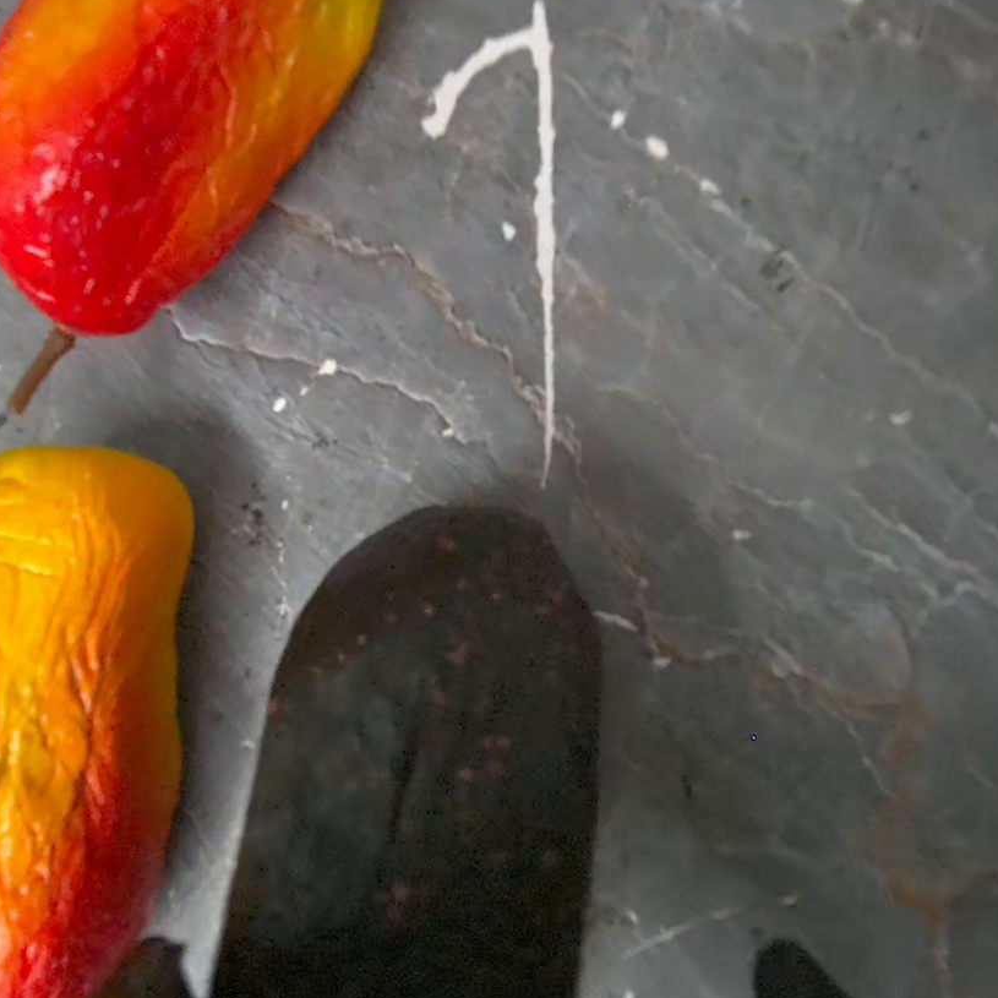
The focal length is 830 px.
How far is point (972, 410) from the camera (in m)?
0.118
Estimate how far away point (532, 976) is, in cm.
9.7
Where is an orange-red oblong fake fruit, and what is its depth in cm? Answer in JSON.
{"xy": [12, 732], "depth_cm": 11.1}
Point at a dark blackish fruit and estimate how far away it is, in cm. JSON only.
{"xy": [396, 977], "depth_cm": 9.1}
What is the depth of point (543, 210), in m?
0.127
